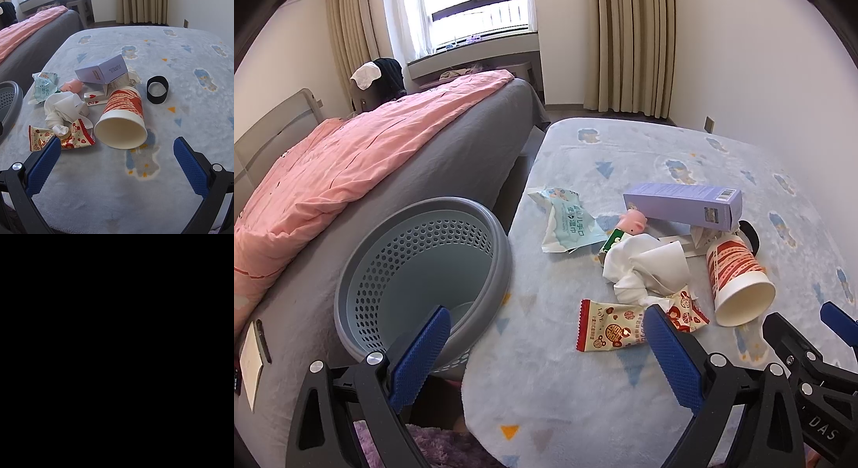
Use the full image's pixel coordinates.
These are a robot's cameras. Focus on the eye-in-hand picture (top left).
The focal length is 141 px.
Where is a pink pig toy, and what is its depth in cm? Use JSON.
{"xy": [72, 85], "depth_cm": 27.5}
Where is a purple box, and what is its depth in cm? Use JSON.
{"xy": [101, 71], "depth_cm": 19.5}
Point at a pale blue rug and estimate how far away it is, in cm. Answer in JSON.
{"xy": [209, 128], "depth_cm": 21.1}
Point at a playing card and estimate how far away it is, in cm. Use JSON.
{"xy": [94, 99], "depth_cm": 27.7}
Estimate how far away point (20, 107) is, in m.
0.28
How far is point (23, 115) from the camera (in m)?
0.27
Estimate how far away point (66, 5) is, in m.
1.77
